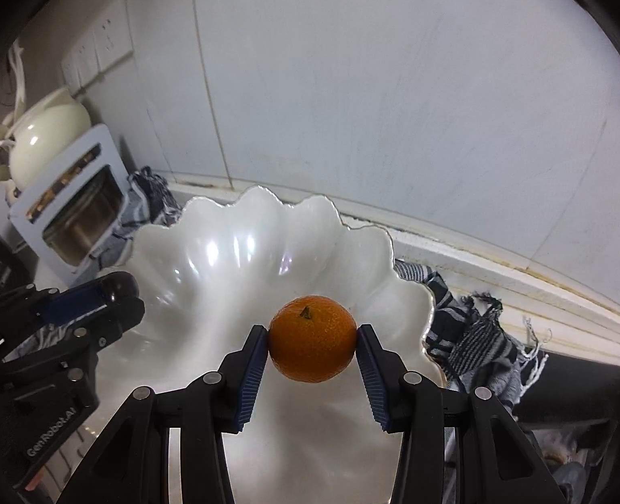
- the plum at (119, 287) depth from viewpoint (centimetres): 11.3
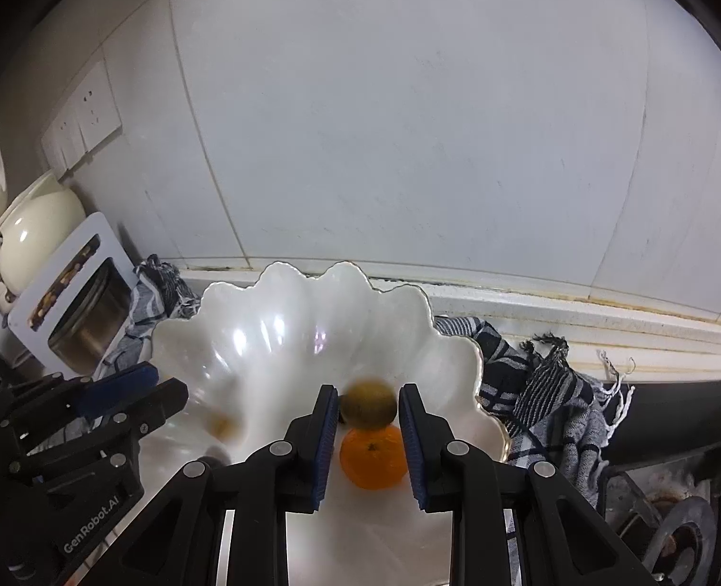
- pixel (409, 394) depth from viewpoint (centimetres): 10.8
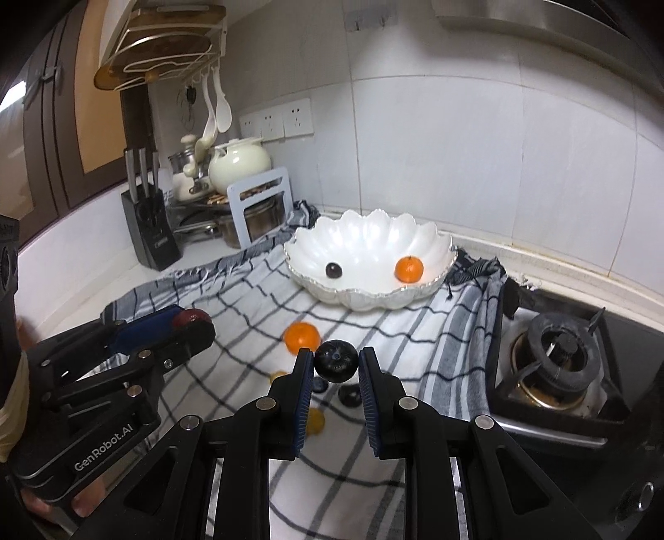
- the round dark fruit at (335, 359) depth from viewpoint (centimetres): 12.0
